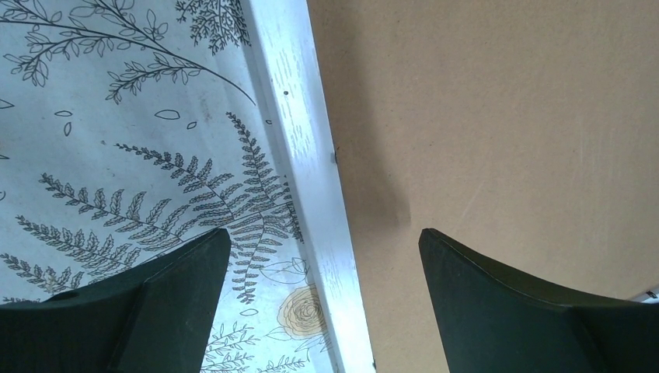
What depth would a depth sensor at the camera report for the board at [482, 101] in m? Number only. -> 0.15
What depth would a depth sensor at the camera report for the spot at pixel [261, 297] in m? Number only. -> 0.18
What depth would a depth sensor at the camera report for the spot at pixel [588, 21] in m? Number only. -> 0.15
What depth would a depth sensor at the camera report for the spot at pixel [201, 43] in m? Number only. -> 0.12
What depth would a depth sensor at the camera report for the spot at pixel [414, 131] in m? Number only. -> 0.15
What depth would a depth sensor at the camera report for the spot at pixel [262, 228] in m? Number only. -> 0.16
